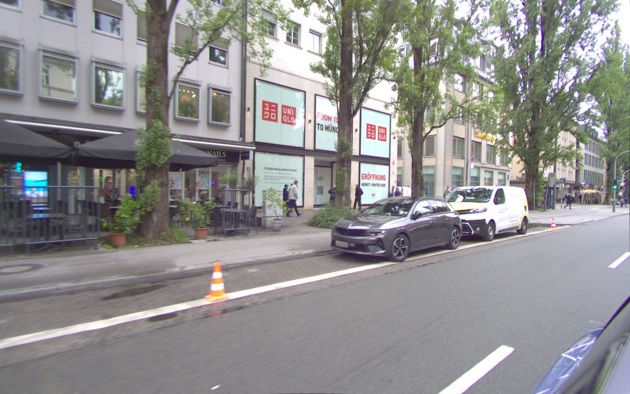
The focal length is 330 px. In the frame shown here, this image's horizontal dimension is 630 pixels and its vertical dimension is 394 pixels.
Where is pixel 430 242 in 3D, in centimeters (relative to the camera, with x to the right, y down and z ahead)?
(300, 118, 816)

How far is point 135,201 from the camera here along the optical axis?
29.0 feet

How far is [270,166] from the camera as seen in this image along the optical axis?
64.8ft

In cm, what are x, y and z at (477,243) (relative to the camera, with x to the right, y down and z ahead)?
(513, 149, 1001)

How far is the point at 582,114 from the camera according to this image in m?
24.2

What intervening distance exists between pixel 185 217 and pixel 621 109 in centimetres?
7367

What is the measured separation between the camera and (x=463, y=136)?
1408 inches

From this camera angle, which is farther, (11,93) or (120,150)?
(11,93)

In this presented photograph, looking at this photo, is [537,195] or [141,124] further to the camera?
[537,195]

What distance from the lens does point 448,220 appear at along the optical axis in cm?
873

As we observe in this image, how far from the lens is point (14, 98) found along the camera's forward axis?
12.4 m

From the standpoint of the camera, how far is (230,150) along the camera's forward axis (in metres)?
17.6

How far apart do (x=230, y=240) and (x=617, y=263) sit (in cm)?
921

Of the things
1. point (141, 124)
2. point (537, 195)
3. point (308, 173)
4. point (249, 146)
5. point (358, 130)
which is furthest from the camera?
point (537, 195)

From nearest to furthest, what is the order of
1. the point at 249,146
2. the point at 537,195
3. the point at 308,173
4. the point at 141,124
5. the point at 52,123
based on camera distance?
1. the point at 141,124
2. the point at 52,123
3. the point at 249,146
4. the point at 308,173
5. the point at 537,195

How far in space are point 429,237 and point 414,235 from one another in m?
0.65

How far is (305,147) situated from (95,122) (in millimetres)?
11562

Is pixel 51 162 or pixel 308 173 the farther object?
pixel 308 173

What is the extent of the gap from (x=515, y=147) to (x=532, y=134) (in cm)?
298

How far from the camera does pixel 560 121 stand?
24.9m

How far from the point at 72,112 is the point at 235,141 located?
6882 mm

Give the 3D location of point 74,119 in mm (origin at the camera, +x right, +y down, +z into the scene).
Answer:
(-9857, -2978, 13589)

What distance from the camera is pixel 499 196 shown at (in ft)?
37.1
